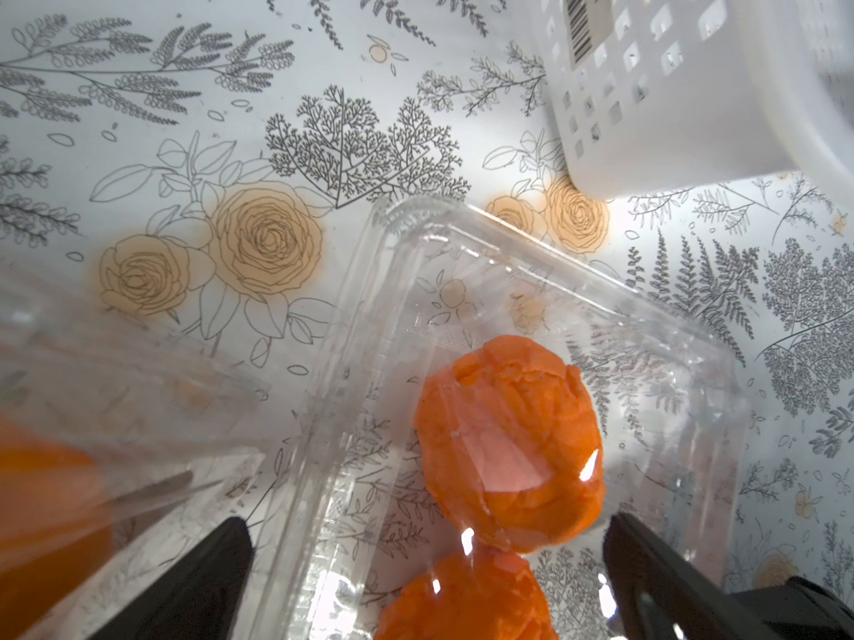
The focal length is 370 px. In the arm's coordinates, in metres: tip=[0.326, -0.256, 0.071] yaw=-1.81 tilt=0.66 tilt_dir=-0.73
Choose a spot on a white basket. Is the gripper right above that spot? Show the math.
White basket: at (698, 91)
Spot straight below the gripper: (378, 472)
Error right in the image ≈ 0.068 m
Error up in the image ≈ 0.108 m
Image right, in the arm's axes = (cos(yaw), sin(yaw)) = (cos(-1.81), sin(-1.81)) = (-0.237, -0.972)
Image up, in the arm's axes = (-sin(yaw), cos(yaw)) = (0.972, -0.237)
Move = error right * image right + error up * image up = 0.068 * (-0.237, -0.972) + 0.108 * (0.972, -0.237) = (0.089, -0.092) m
Goal = tip + move = (0.326, -0.256) + (0.089, -0.092) = (0.415, -0.348) m
Distance to move = sqrt(0.089^2 + (-0.092)^2) = 0.128 m
Lined up (within 0.02 m)? 0.128 >= 0.02, so no
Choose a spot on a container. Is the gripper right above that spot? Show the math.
Container: at (452, 281)
Spot straight below the gripper: (378, 472)
Error right in the image ≈ 0.032 m
Error up in the image ≈ 0.074 m
Image right, in the arm's axes = (cos(yaw), sin(yaw)) = (cos(-1.81), sin(-1.81)) = (-0.237, -0.972)
Image up, in the arm's axes = (-sin(yaw), cos(yaw)) = (0.972, -0.237)
Move = error right * image right + error up * image up = 0.032 * (-0.237, -0.972) + 0.074 * (0.972, -0.237) = (0.064, -0.049) m
Goal = tip + move = (0.326, -0.256) + (0.064, -0.049) = (0.390, -0.305) m
Distance to move = sqrt(0.064^2 + (-0.049)^2) = 0.081 m
Lined up (within 0.02 m)? 0.081 >= 0.02, so no
